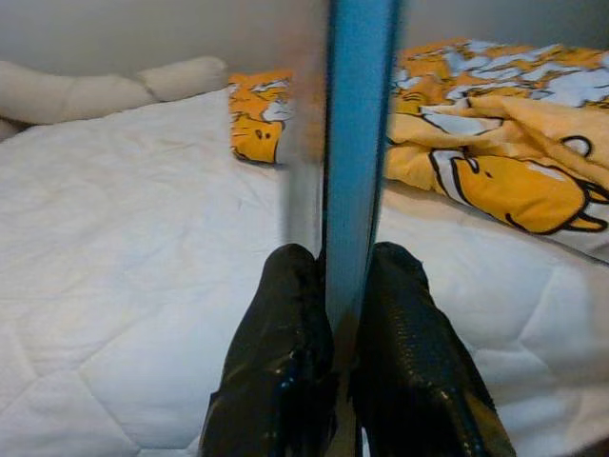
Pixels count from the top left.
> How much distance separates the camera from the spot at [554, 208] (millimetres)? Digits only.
365
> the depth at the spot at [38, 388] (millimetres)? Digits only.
334
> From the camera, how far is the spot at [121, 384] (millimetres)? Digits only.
326
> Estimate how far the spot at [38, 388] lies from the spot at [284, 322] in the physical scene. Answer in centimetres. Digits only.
37
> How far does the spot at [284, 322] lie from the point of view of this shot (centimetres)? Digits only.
6
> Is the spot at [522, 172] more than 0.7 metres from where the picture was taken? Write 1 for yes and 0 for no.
0
